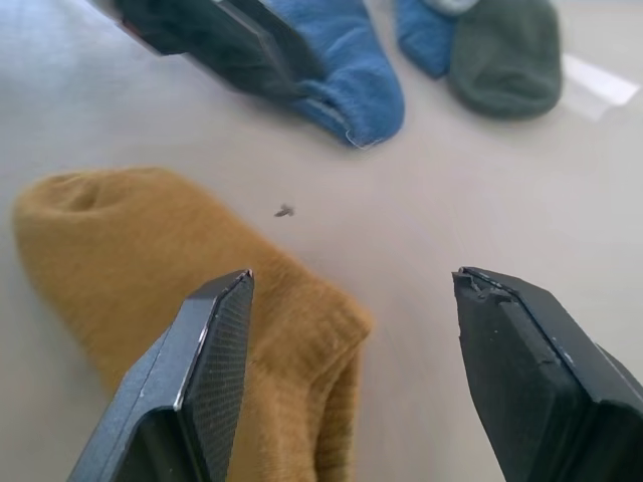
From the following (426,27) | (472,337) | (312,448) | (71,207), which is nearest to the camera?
(472,337)

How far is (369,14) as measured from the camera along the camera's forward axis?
269 millimetres

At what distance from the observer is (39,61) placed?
0.768 ft

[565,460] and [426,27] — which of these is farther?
[426,27]

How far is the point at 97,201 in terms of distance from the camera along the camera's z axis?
0.161 metres

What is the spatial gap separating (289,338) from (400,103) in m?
0.163

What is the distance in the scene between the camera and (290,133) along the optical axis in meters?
0.219

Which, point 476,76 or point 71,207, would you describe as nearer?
point 71,207

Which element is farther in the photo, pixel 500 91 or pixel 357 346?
pixel 500 91

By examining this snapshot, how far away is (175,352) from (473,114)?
23.2cm

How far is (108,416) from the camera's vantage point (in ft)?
0.192

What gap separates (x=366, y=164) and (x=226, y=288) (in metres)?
0.145

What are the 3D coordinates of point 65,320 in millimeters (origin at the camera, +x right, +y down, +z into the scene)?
(-92, 29, 144)

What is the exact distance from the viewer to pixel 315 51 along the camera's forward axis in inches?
9.90

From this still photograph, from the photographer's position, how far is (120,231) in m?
0.156

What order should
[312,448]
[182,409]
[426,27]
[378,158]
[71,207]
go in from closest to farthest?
[182,409] → [312,448] → [71,207] → [378,158] → [426,27]

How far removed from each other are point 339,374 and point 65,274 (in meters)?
0.111

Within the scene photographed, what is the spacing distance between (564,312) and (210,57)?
0.624ft

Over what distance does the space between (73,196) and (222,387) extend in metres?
0.131

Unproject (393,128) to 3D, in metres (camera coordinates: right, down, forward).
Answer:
(0.045, -0.065, 0.227)

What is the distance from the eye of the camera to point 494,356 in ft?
0.249

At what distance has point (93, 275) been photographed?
0.150 metres

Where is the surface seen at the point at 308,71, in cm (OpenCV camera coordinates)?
(-0.4, -9.9, 23.0)
